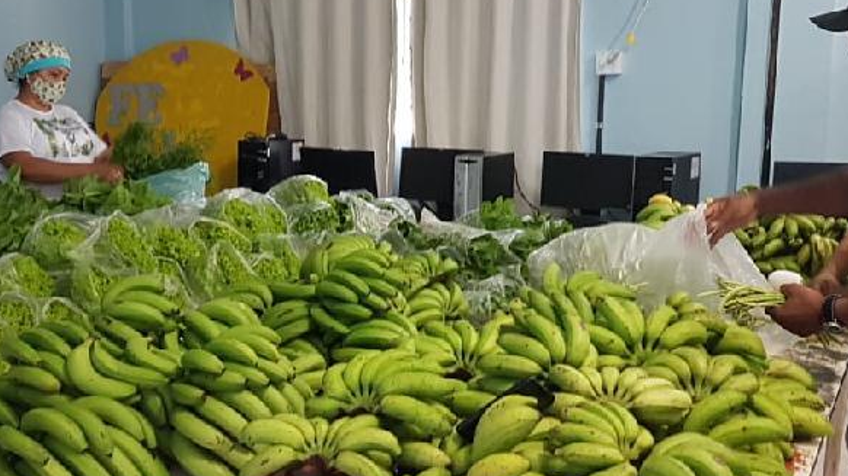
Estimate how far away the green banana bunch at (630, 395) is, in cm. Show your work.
Edge pixels: (549, 379), (692, 404)
True size ≈ 24.8 cm
Apparent size = sqrt((692 - 549)^2 + (404 - 379)^2) = 145 px
Focal length ≈ 980 px
Depth = focal length * true size / apparent size = 980 * 24.8 / 145 = 167.6 cm
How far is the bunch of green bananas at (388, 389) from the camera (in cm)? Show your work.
Edge pixels: (321, 384), (457, 417)
True size ≈ 24.3 cm
Apparent size = sqrt((457 - 321)^2 + (417 - 384)^2) = 140 px
Depth = focal length * true size / apparent size = 980 * 24.3 / 140 = 170.1 cm
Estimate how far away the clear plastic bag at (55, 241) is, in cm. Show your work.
Edge pixels: (88, 213), (48, 270)
True size ≈ 18.2 cm
Apparent size = sqrt((88 - 48)^2 + (270 - 213)^2) = 70 px
Depth = focal length * true size / apparent size = 980 * 18.2 / 70 = 254.8 cm
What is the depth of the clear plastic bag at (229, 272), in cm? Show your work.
Edge pixels: (205, 276), (257, 276)
True size ≈ 13.5 cm
Apparent size = 257 - 205 = 52 px
Depth = focal length * true size / apparent size = 980 * 13.5 / 52 = 254.4 cm
